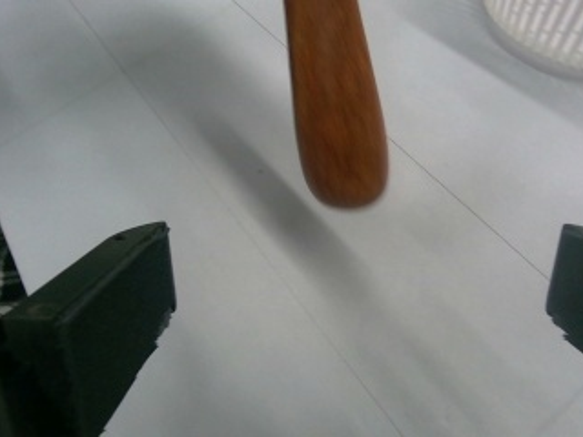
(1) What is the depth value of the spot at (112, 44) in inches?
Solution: About 11.5 inches.
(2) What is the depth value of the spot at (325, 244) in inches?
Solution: About 7.7 inches.
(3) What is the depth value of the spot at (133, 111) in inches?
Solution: About 10.2 inches.
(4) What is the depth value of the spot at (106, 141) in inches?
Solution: About 10.0 inches.
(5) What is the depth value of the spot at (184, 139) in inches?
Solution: About 9.5 inches.
